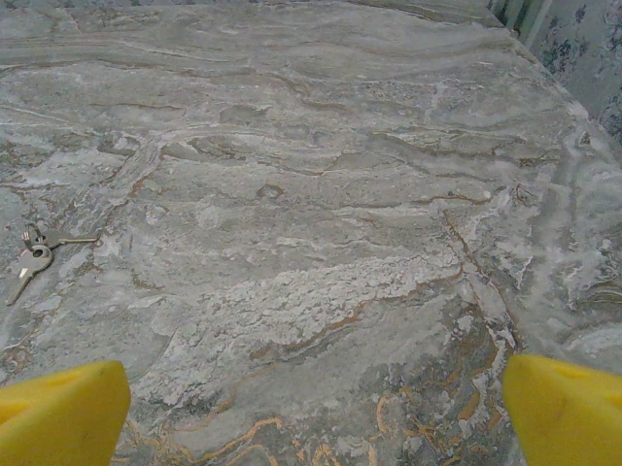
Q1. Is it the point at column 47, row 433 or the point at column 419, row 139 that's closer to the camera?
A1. The point at column 47, row 433.

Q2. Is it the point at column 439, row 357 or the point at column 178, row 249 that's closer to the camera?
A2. The point at column 439, row 357.

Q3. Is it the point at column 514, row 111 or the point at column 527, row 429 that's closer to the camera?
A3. The point at column 527, row 429.

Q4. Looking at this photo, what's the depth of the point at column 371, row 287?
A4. About 178 millimetres.

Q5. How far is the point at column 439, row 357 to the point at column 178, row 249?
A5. About 131 millimetres.

